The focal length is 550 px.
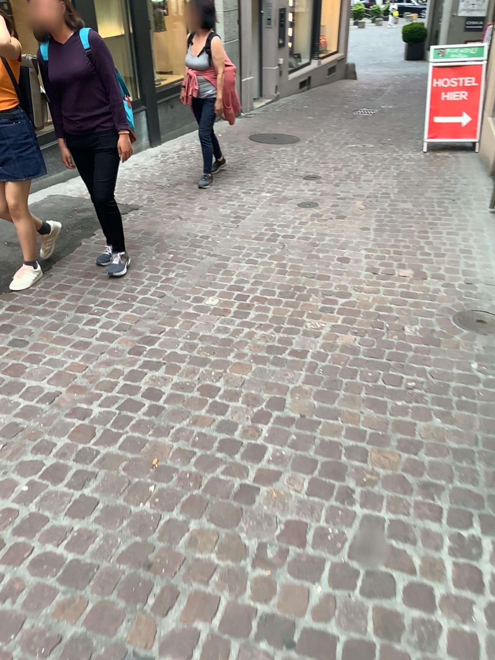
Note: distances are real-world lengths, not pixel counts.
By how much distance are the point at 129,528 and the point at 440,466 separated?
3.73 feet

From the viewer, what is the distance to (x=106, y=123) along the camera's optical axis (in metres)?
3.25

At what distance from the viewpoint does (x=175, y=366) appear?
268 cm

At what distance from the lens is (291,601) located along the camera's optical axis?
5.12 ft

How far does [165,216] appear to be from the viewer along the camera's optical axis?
182 inches

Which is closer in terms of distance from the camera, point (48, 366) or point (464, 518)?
point (464, 518)

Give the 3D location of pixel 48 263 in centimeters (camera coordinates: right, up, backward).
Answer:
(-136, 41, -378)

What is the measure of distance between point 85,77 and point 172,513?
248cm

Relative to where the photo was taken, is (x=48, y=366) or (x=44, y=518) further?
(x=48, y=366)

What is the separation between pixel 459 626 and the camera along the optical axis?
4.91 feet

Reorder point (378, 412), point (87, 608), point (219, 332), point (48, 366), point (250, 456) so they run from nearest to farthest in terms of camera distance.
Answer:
point (87, 608) → point (250, 456) → point (378, 412) → point (48, 366) → point (219, 332)

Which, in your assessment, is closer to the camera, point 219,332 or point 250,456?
point 250,456

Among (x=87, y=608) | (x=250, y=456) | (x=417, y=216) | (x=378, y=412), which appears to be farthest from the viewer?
(x=417, y=216)

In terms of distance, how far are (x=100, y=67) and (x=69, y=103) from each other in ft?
0.90

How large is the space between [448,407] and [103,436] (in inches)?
57.1

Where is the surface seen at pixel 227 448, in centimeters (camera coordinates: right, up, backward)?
(-8, -49, -215)

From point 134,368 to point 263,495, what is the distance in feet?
3.36

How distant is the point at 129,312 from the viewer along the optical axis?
3182mm

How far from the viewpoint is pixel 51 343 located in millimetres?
2873

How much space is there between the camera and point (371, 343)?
2834 mm

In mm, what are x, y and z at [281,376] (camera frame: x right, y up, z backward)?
(163, -252, -2582)

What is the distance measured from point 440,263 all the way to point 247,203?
6.23ft

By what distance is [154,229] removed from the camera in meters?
4.35
